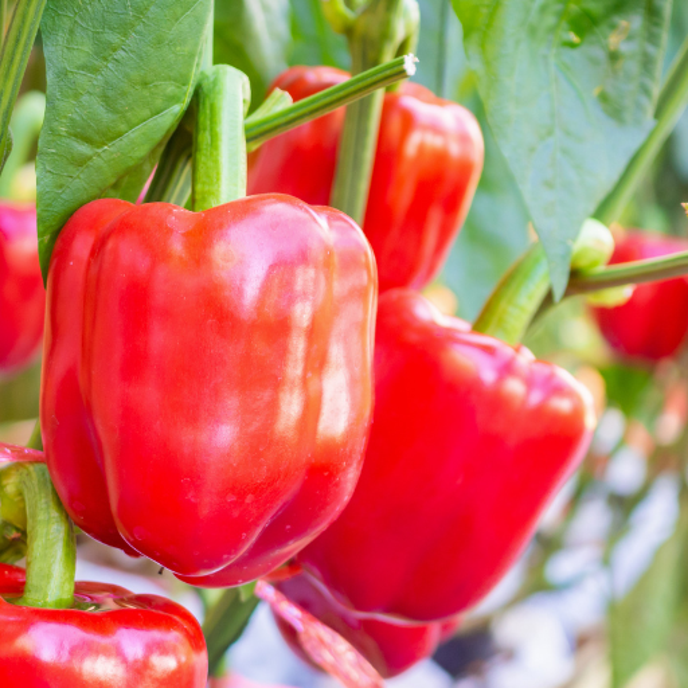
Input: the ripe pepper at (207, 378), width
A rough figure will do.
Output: approx. 78 millimetres
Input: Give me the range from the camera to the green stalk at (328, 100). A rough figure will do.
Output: approx. 352 millimetres
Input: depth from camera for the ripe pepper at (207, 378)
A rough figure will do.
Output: approx. 337 millimetres
